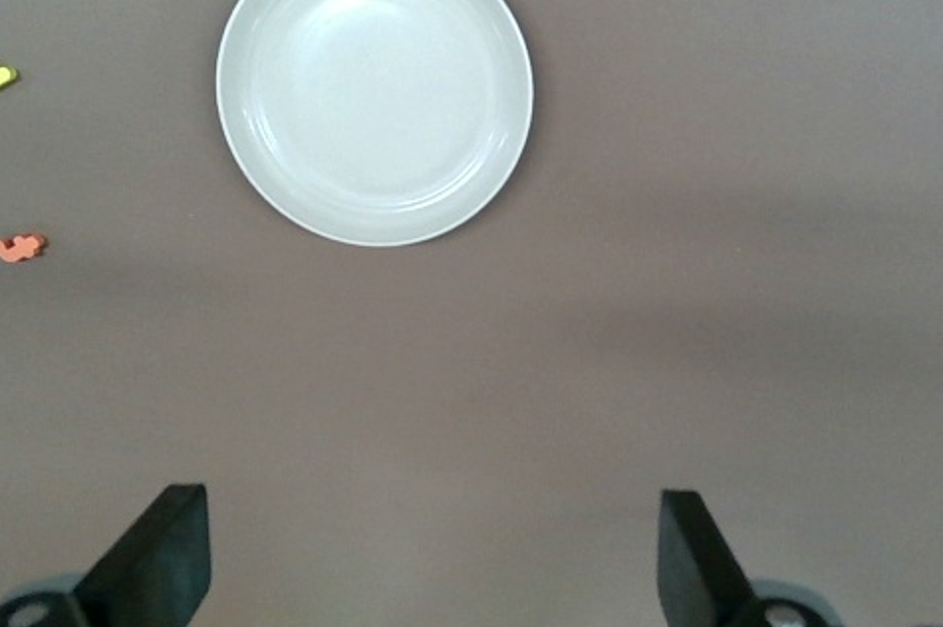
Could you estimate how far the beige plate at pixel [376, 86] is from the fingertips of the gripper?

37 cm

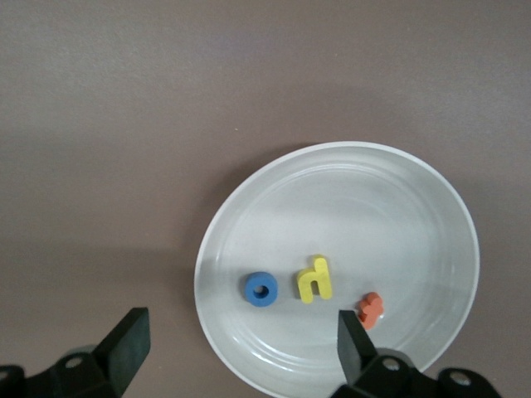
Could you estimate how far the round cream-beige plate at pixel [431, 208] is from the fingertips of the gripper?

15 cm

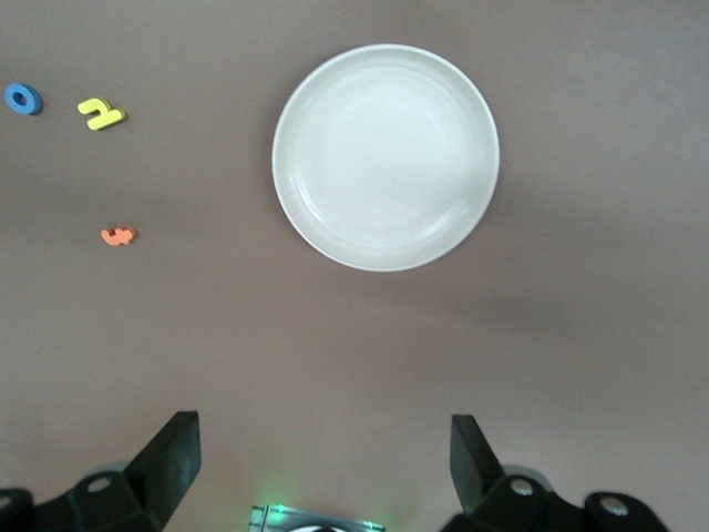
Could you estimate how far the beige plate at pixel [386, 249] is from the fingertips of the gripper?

27 cm

